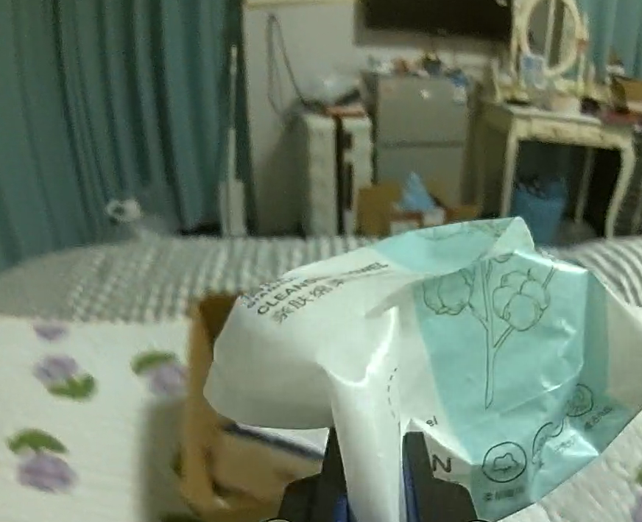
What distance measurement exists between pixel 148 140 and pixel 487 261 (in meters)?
2.25

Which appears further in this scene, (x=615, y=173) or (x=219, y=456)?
(x=615, y=173)

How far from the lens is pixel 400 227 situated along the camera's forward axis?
163.0 centimetres

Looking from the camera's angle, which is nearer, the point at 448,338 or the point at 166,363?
the point at 448,338

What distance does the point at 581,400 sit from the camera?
124 millimetres

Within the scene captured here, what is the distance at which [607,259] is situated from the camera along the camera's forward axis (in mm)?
456

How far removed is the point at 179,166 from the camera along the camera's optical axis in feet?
7.11

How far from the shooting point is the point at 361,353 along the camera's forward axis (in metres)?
0.10

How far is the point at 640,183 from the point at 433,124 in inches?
47.14

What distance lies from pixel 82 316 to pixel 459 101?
173.7 centimetres

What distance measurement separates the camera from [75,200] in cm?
203.7

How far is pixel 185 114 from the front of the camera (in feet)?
6.85

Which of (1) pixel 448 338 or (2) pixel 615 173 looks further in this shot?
(2) pixel 615 173

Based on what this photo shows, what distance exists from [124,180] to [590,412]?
7.689 feet

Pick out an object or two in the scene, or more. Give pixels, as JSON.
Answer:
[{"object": "box", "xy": [212, 425]}]

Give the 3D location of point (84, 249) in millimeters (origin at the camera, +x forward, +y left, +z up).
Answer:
(643, 370, 29)

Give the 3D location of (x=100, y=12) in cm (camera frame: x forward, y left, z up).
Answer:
(176.2, 107.5, 122.6)

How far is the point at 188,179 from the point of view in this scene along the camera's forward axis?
2.21 meters
